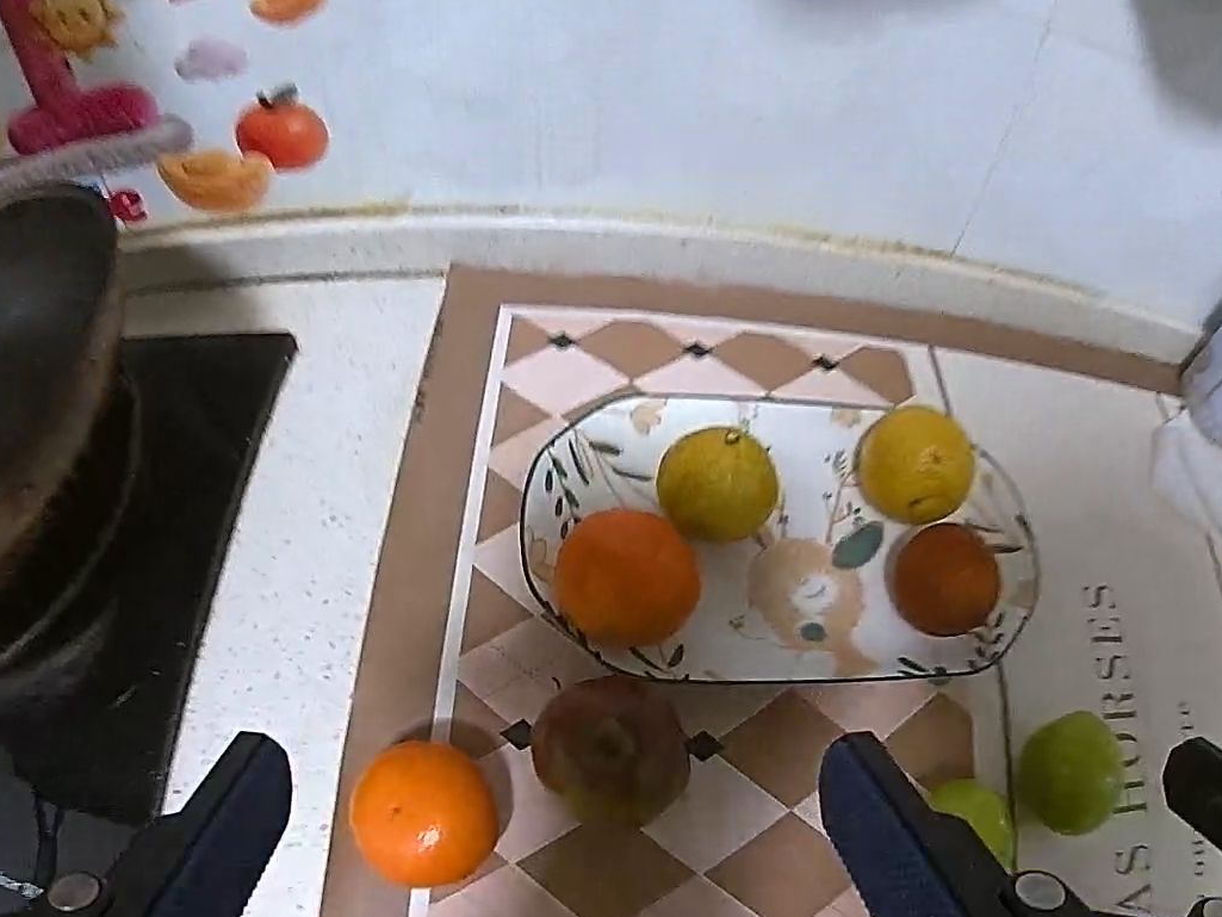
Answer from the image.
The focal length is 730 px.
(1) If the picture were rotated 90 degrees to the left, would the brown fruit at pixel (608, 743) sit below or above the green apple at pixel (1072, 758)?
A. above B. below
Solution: B
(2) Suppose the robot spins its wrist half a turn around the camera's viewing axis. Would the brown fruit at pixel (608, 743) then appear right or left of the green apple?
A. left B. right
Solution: B
